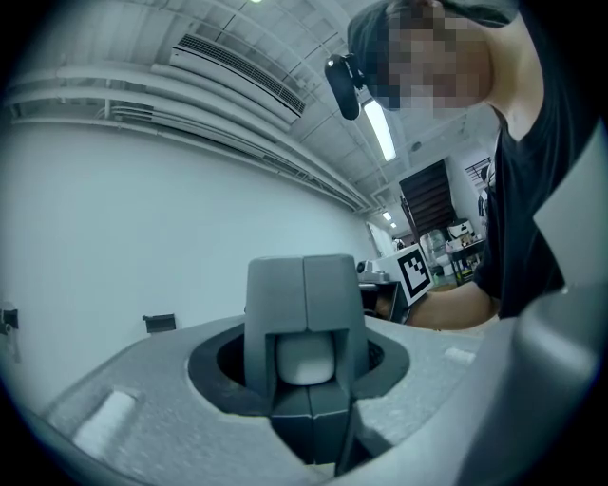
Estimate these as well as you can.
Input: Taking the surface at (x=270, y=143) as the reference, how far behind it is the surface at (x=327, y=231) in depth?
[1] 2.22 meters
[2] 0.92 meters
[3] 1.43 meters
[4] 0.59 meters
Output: 2
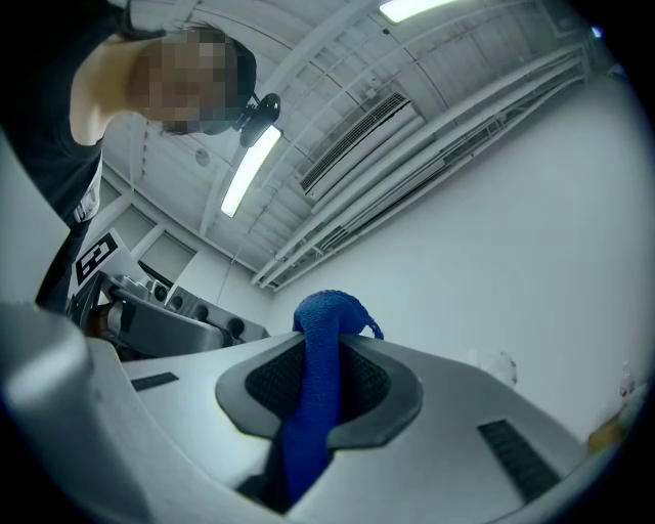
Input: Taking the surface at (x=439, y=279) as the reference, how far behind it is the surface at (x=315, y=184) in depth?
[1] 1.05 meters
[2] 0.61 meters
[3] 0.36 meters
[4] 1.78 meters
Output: 2
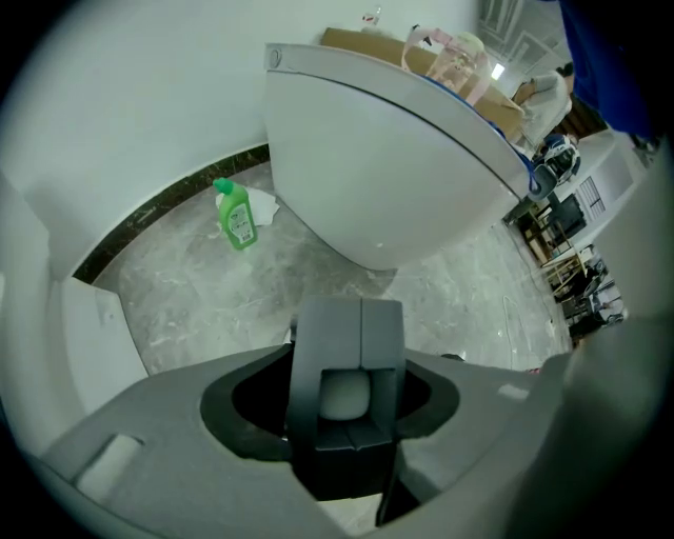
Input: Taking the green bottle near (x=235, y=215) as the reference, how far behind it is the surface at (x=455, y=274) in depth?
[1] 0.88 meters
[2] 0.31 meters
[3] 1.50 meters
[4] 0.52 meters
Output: 2
